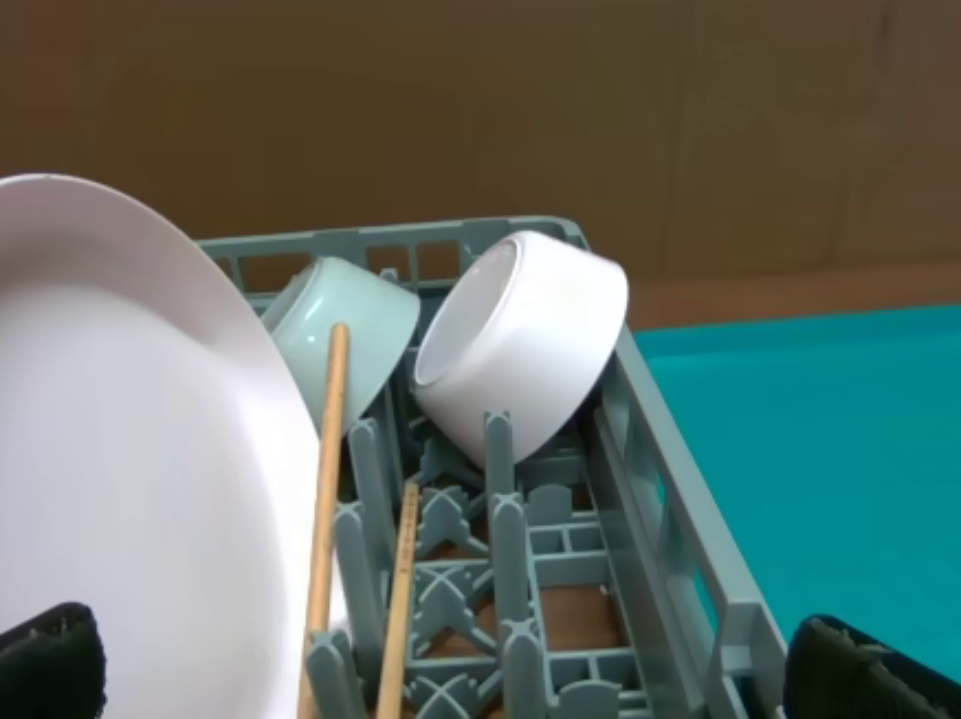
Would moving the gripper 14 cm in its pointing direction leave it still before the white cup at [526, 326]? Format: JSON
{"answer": true}
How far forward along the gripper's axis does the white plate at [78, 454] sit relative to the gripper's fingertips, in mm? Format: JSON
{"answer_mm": 91}
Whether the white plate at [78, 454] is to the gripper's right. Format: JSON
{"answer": false}
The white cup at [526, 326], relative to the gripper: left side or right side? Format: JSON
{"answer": "right"}
